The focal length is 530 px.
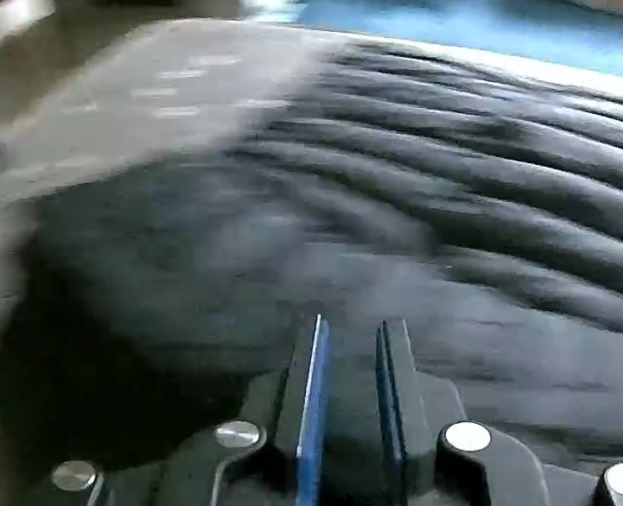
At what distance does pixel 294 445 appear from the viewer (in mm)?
77

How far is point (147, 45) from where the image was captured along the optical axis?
0.701m

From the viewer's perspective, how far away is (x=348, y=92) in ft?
1.698

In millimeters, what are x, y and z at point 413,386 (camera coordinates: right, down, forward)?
(18, 24, 90)

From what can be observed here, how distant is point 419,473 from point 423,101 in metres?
0.460

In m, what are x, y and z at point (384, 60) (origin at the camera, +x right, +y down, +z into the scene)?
(0.080, -0.212, 0.556)

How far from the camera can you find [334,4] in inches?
61.27

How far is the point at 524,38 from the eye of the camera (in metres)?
1.268

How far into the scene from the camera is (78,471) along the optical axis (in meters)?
0.070

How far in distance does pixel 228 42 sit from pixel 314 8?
102.9cm

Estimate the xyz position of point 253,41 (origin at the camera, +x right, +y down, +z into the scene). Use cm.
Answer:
(-7.8, -27.2, 64.4)

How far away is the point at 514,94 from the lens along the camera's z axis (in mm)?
475

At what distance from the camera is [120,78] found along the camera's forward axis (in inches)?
24.98

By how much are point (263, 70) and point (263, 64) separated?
13 millimetres

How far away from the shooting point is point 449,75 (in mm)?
513

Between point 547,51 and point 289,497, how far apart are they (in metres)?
1.405

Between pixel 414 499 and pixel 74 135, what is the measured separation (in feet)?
1.911
